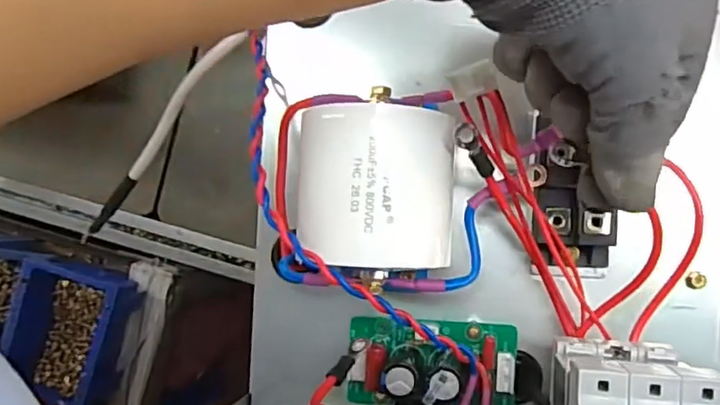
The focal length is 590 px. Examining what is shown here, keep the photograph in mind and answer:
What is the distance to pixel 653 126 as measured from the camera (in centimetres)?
18.6

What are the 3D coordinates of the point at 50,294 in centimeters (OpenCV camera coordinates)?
(-32.9, 10.0, 66.2)

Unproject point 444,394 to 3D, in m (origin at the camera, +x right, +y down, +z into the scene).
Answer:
(0.040, 0.089, 0.267)

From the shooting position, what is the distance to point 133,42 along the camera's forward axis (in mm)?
166

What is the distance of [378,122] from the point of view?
0.263m

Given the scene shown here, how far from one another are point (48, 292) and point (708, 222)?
633 mm

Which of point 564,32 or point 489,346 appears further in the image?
point 489,346

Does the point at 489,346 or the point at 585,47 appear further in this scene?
the point at 489,346

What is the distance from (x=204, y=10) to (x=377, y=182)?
0.361 ft

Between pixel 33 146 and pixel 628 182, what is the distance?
763 millimetres

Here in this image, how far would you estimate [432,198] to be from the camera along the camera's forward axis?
0.276 metres

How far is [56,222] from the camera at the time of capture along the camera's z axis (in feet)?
2.507

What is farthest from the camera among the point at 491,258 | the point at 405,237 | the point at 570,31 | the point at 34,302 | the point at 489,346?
the point at 34,302

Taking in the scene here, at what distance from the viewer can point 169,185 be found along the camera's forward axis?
0.717m

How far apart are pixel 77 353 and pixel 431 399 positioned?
0.543 meters

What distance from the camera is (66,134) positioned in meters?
0.776

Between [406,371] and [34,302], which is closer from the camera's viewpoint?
[406,371]

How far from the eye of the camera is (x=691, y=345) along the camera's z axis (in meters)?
0.296

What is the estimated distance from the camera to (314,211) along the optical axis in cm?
27.6

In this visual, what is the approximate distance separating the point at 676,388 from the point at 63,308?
2.115ft

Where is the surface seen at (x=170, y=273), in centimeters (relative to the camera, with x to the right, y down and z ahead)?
(-21.2, 8.1, 68.5)

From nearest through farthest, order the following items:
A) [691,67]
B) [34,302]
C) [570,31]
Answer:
1. [570,31]
2. [691,67]
3. [34,302]

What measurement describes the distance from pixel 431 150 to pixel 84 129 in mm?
634
